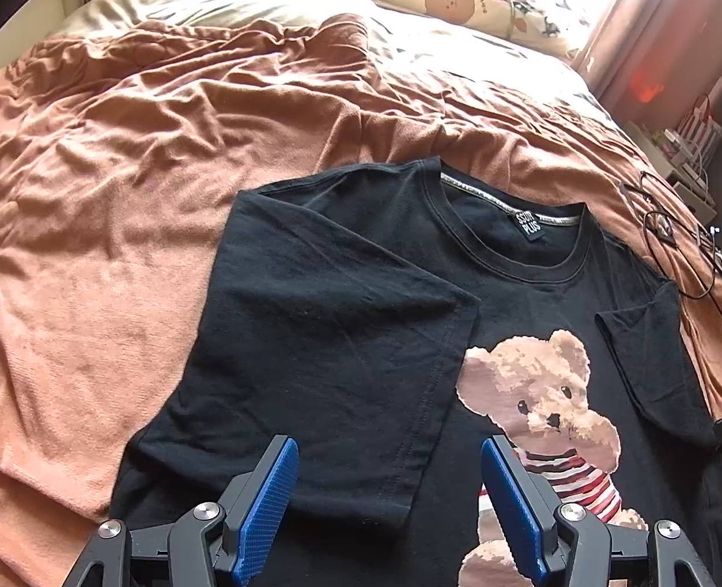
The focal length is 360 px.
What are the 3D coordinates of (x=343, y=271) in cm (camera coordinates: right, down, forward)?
(-1.2, -1.5, 24.8)

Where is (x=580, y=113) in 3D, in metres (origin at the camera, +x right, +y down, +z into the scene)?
(0.478, -0.431, 0.617)

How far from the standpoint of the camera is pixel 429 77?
1.671 feet

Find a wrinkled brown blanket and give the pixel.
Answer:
[67,293]

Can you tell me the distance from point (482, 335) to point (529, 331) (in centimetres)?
4.8

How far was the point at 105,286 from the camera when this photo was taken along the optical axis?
22.5cm

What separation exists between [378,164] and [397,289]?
0.423 ft

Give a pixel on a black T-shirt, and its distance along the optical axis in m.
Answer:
[325,323], 0.222 m

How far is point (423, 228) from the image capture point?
0.935 ft

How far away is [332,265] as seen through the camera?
24.9 centimetres

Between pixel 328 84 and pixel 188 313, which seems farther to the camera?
pixel 328 84

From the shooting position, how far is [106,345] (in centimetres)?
19.8

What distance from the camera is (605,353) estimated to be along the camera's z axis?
0.266 m

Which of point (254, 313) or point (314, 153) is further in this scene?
point (314, 153)

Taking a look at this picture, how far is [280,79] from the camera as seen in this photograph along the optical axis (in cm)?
39.7

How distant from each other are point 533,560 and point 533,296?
0.263 meters

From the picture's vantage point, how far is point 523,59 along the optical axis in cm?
81.6

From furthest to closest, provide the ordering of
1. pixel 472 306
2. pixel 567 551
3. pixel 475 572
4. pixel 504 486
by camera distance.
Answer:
pixel 472 306 > pixel 475 572 > pixel 504 486 > pixel 567 551

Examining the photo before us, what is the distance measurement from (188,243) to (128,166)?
122mm
